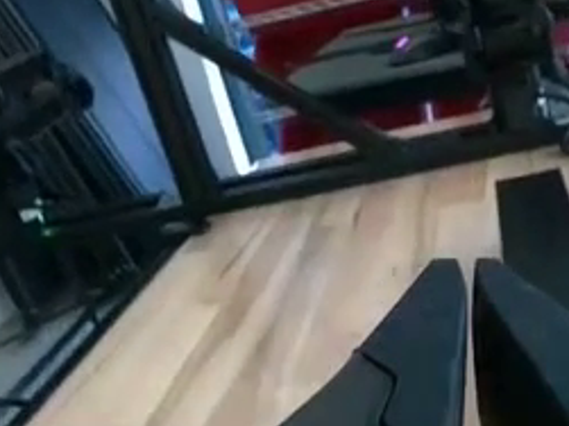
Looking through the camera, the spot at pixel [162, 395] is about 0.502m away.
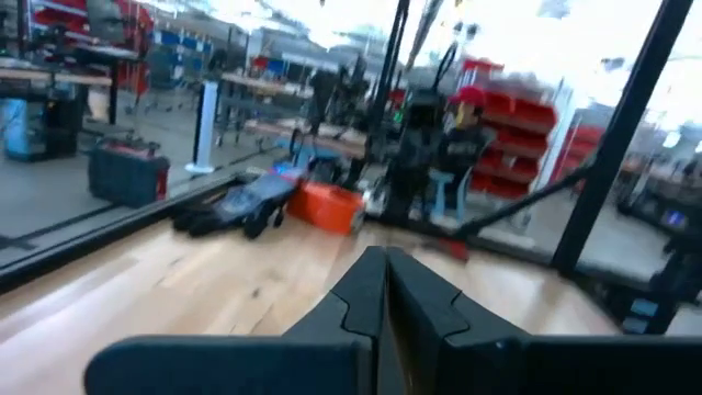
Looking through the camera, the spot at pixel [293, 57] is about 4.481m away.
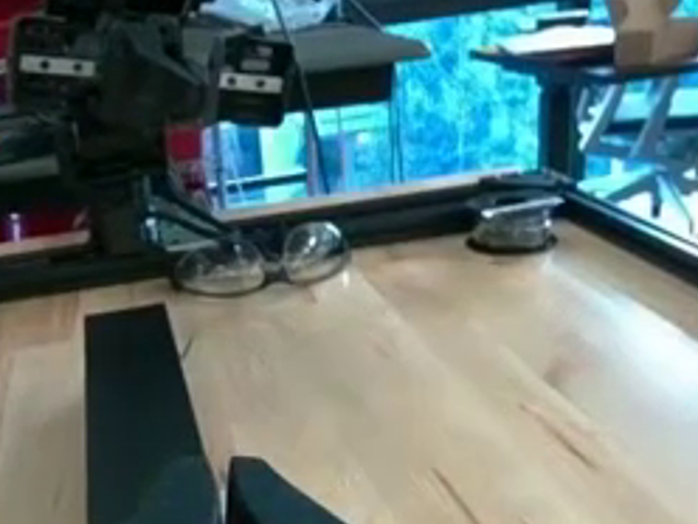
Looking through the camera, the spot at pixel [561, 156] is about 2.887m away.
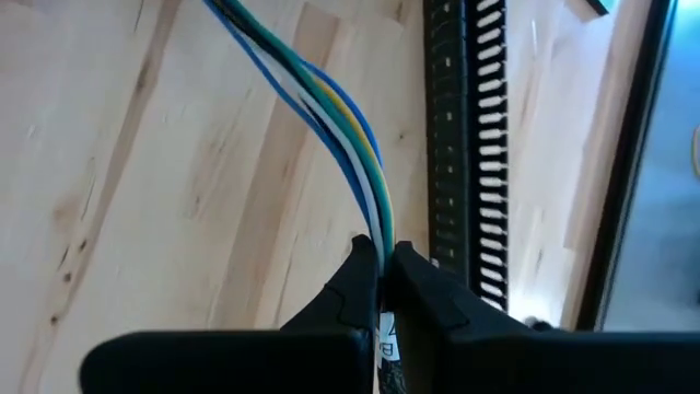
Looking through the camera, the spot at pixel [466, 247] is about 0.303m away.
